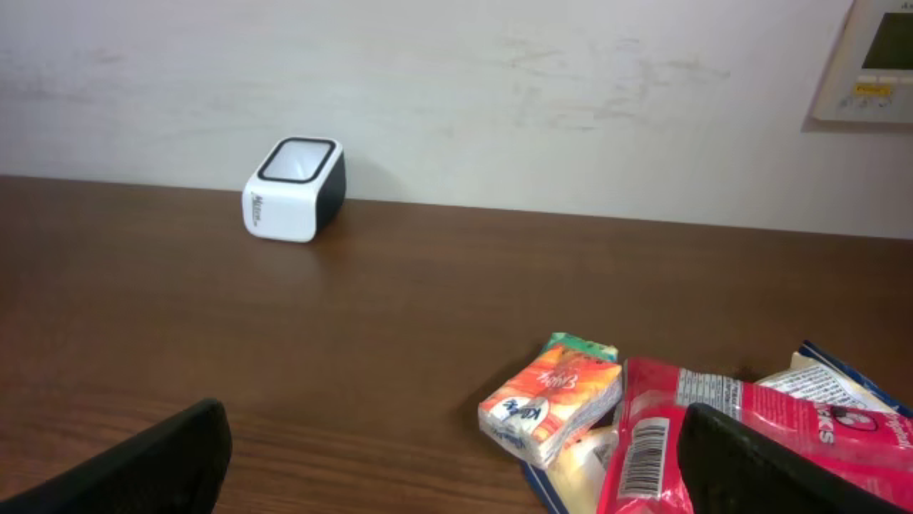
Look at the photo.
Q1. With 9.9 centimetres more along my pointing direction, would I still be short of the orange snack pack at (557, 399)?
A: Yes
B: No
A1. A

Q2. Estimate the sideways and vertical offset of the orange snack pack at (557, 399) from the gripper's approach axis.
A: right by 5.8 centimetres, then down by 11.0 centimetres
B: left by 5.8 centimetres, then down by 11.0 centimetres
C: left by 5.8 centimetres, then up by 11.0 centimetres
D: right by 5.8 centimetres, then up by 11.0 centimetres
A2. A

